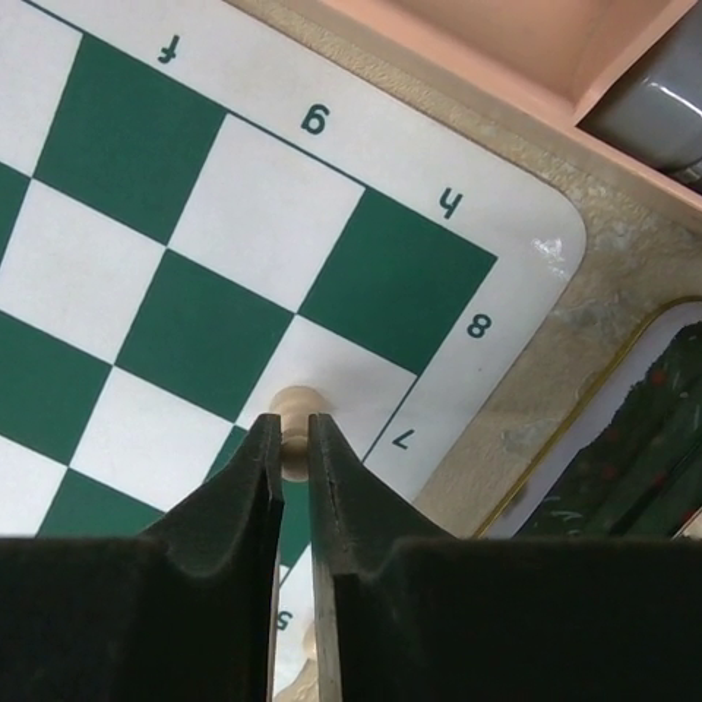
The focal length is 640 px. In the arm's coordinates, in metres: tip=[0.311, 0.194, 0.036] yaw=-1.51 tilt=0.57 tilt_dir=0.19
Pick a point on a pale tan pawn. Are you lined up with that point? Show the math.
Pale tan pawn: pixel (300, 398)
Going straight down, the gripper lands at: (302, 387)
Error right in the image ≈ 0.000 m
Error up in the image ≈ -0.002 m
Image right, in the arm's axes = (cos(yaw), sin(yaw)) = (cos(-1.51), sin(-1.51)) = (0.061, -0.998)
Image up, in the arm's axes = (-sin(yaw), cos(yaw)) = (0.998, 0.061)
Move = error right × image right + error up × image up = 0.000 × (0.061, -0.998) + (-0.002) × (0.998, 0.061) = (-0.002, 0.000) m
Goal = tip + move = (0.311, 0.194) + (-0.002, 0.000) = (0.309, 0.194) m
Distance to move = √((-0.002)² + 0.000²) = 0.002 m
Lined up (within 0.02 m)? 0.002 < 0.02, so yes
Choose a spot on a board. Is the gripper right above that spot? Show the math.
Board: pixel (59, 220)
Going straight down, the gripper lands at: (302, 387)
Error right in the image ≈ -0.061 m
Error up in the image ≈ 0.045 m
Image right, in the arm's axes = (cos(yaw), sin(yaw)) = (cos(-1.51), sin(-1.51)) = (0.061, -0.998)
Image up, in the arm's axes = (-sin(yaw), cos(yaw)) = (0.998, 0.061)
Move = error right × image right + error up × image up = -0.061 × (0.061, -0.998) + 0.045 × (0.998, 0.061) = (0.041, 0.064) m
Goal = tip + move = (0.311, 0.194) + (0.041, 0.064) = (0.352, 0.258) m
Distance to move = √(0.041² + 0.064²) = 0.076 m
Lined up (within 0.02 m)? 0.076 ≥ 0.02, so no
